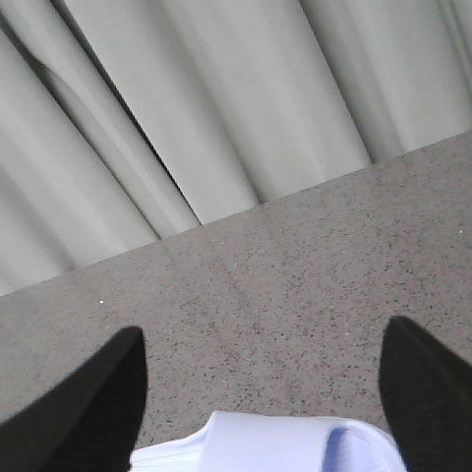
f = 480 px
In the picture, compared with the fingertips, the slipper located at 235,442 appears lower.
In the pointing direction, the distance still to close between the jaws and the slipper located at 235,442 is 137 millimetres.
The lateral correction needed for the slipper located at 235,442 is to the left.
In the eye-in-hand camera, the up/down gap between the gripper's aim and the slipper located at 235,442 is 161 millimetres down.
